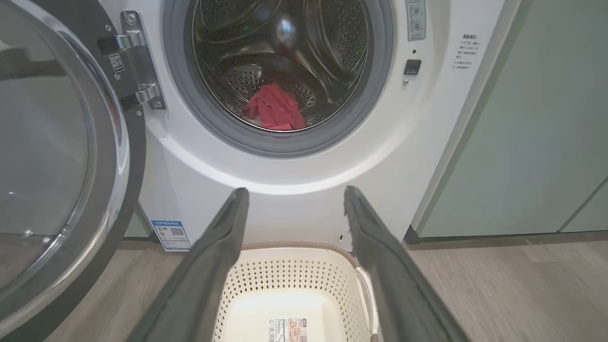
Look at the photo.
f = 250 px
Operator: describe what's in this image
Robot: An open front-loading washing machine with a red cloth in its drum, a cream basket on the floor in front of it, and gripper fingers in the foreground.
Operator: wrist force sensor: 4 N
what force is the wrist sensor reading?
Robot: The wrist force sensor reads 4 N.
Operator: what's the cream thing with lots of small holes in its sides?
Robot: a plastic basket
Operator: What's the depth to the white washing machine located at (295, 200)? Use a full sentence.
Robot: The distance between the camera and the white washing machine located at (295, 200) comes out to 0.509 meters.
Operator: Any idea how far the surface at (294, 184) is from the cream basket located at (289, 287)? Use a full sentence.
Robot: The direct distance between the surface at (294, 184) and the cream basket located at (289, 287) works out to 0.248 meters.
